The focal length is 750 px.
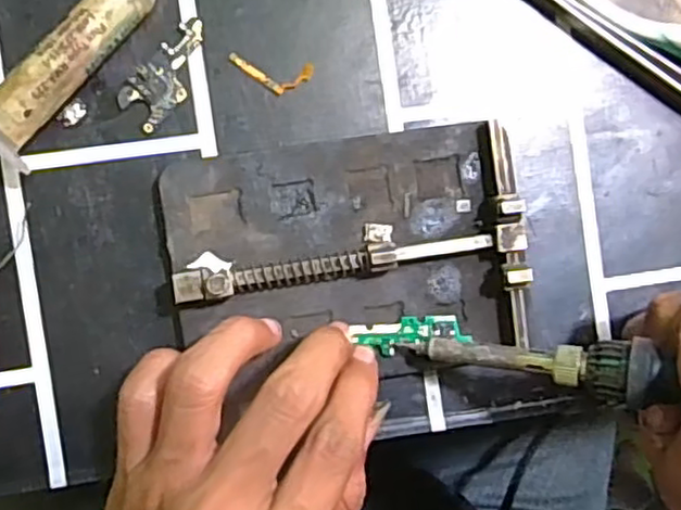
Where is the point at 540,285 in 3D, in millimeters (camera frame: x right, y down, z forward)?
(77, 12, 292)

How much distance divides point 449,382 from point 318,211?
8.3cm

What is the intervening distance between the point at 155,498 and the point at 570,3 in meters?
0.230

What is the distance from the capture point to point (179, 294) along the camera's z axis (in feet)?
0.844

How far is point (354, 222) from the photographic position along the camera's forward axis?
27.6cm

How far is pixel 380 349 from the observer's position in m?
0.275

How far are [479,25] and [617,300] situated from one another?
119mm

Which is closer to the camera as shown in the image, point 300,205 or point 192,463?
point 192,463

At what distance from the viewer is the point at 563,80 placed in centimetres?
29.2

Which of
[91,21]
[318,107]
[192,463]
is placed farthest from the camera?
[318,107]

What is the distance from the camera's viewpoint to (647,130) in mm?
297

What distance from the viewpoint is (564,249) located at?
294 mm

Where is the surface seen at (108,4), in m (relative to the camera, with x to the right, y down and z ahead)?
(-0.079, -0.084, 0.259)

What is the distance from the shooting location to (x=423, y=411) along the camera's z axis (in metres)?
0.284

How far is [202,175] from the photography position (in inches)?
10.64

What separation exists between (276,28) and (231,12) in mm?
17

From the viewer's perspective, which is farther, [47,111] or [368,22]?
[368,22]

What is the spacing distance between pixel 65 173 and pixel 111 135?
21 millimetres

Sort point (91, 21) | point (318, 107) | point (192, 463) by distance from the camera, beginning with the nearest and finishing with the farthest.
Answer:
point (192, 463)
point (91, 21)
point (318, 107)

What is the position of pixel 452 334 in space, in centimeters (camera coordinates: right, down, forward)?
(4.1, 3.0, 27.6)

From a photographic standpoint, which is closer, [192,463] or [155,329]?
[192,463]

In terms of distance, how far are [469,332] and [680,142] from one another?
4.50 inches

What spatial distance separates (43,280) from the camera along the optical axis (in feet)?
0.892
